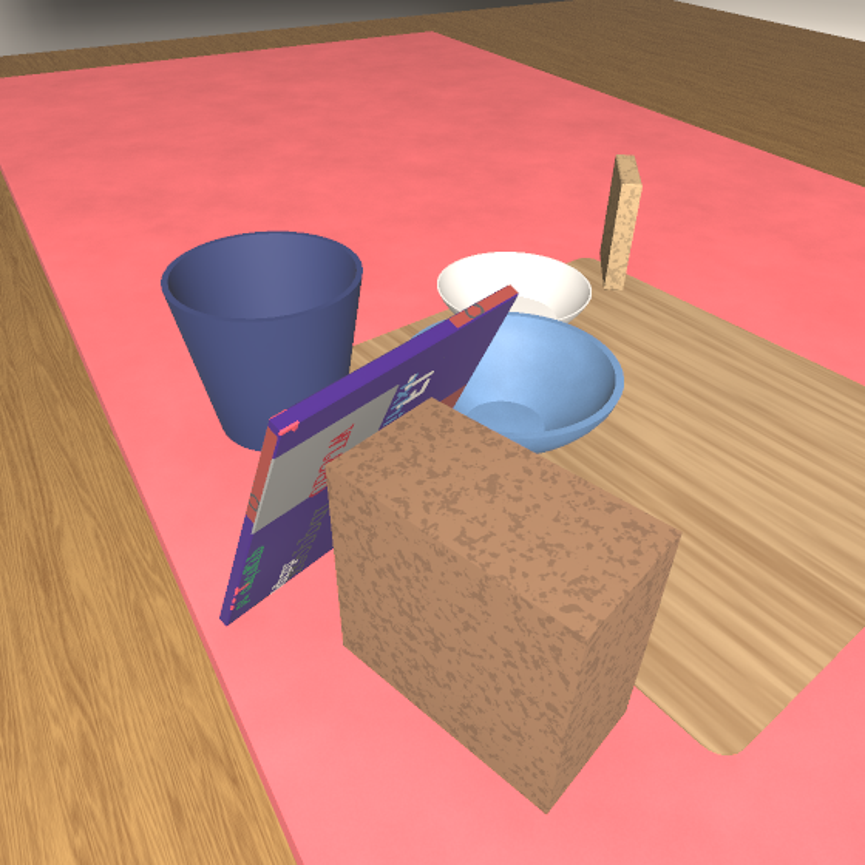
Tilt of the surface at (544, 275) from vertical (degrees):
37
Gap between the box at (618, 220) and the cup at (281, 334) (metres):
0.196
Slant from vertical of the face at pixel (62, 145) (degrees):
90
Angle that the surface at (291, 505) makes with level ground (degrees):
66
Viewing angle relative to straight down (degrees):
51
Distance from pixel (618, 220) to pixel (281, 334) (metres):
0.261
